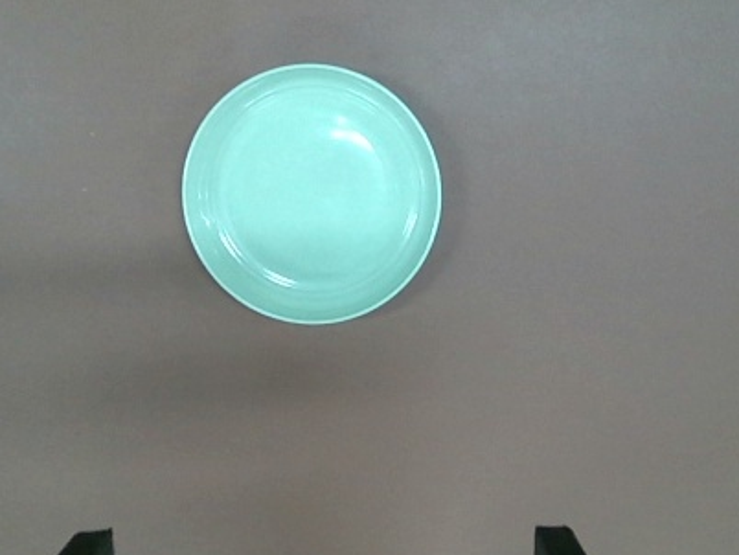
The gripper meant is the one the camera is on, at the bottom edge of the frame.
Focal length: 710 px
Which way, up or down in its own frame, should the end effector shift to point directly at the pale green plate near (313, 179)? Up.
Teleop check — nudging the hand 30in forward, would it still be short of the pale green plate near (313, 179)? No.
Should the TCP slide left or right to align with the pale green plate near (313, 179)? Left.
